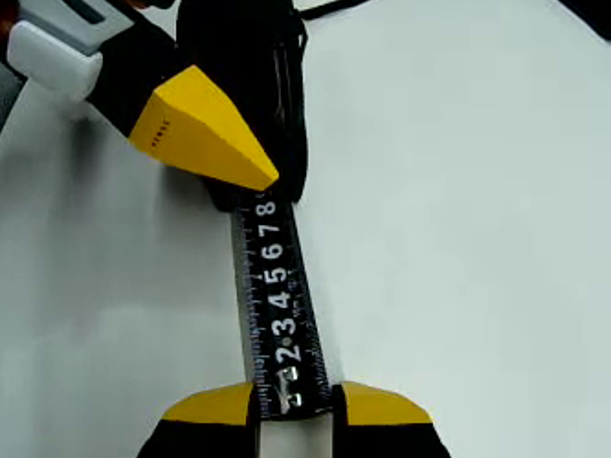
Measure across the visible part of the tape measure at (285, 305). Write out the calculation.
Physical size ≈ 2.3 cm
Endpoints: (243, 314), (311, 300)
Size in pixels = √((311 − 243)² + (314 − 300)²) = 69 px
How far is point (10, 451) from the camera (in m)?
0.103
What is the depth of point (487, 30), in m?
0.248
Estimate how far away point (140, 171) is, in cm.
18.3
